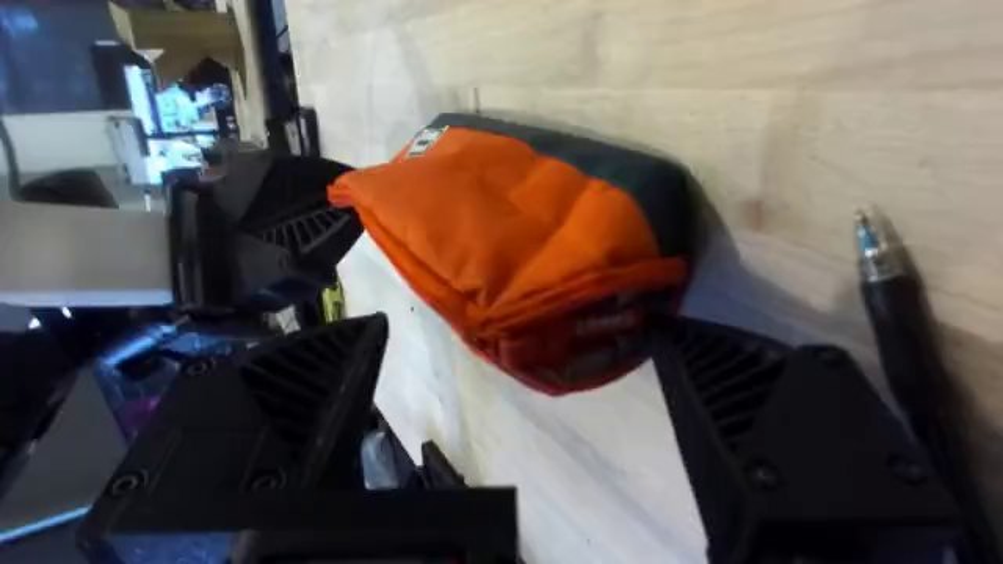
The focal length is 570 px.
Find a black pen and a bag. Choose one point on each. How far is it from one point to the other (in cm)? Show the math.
Black pen: pixel (917, 376), depth ~ 14.6 cm
Bag: pixel (527, 220), depth ~ 21.5 cm
Offset across the image ~ 10.8 cm
Depth offset = 21.5 - 14.6 = 6.9 cm
Total distance = sqrt(offset across the image**2 + depth offset**2) = sqrt(10.8**2 + 6.9**2) = 12.8 cm
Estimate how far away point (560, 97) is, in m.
0.272
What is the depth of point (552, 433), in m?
0.343
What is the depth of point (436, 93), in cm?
39.9
